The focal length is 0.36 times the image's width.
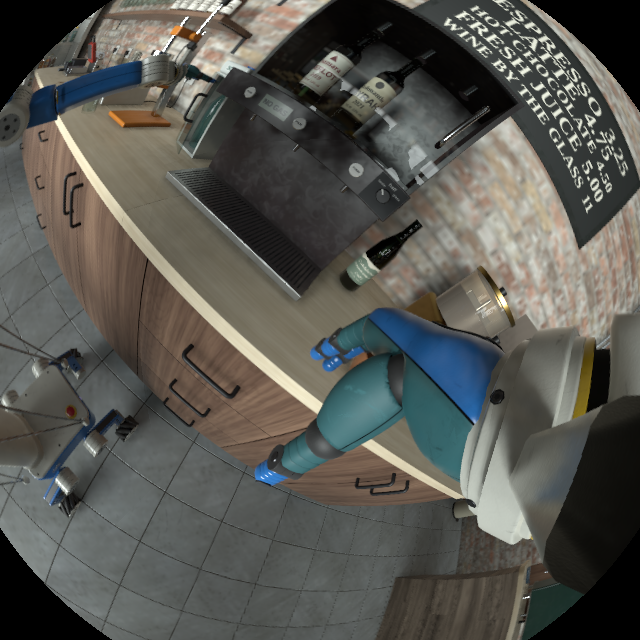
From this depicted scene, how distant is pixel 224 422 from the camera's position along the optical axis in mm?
651

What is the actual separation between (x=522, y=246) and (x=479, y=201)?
26.5 centimetres

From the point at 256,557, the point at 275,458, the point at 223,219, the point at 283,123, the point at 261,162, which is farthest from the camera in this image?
the point at 256,557

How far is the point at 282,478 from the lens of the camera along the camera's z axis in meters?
0.109

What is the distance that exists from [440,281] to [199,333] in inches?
33.97

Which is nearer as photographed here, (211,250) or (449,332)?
(449,332)

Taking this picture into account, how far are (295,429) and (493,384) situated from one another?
543 mm

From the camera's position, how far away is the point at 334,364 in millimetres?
208

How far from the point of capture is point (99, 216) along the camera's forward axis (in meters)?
0.336

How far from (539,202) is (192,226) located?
1.146 m

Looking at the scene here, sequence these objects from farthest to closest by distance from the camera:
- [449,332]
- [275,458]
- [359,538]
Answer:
[359,538] → [275,458] → [449,332]

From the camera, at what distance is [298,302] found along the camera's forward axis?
0.513m

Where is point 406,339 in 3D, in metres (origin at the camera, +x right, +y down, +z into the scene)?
(0.034, 0.008, 0.086)

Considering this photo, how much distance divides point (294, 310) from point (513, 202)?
0.885 metres

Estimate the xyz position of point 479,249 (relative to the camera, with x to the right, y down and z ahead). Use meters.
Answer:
(0.617, -0.273, 0.712)

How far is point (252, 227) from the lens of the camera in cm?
51.2

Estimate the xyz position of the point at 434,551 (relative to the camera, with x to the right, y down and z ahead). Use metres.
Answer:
(1.204, 2.433, 1.303)

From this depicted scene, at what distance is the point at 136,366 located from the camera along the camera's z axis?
0.709m

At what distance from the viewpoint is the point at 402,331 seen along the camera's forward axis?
93mm

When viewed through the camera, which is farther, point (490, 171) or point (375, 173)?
point (490, 171)

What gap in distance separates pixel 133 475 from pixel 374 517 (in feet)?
5.265

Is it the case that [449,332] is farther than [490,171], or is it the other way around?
[490,171]

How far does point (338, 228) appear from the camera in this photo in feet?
1.785
